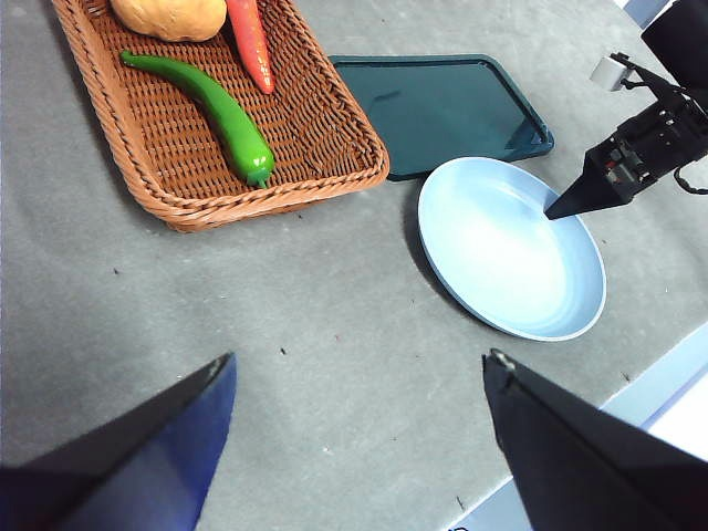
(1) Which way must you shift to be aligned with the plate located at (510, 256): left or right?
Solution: right
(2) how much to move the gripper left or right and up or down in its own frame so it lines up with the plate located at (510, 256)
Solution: right: 14.2 cm, down: 8.8 cm
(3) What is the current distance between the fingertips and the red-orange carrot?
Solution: 39.7 cm
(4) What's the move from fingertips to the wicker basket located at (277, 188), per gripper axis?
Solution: left: 5.7 cm, up: 0.3 cm, forward: 21.8 cm
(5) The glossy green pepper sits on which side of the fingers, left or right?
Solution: left
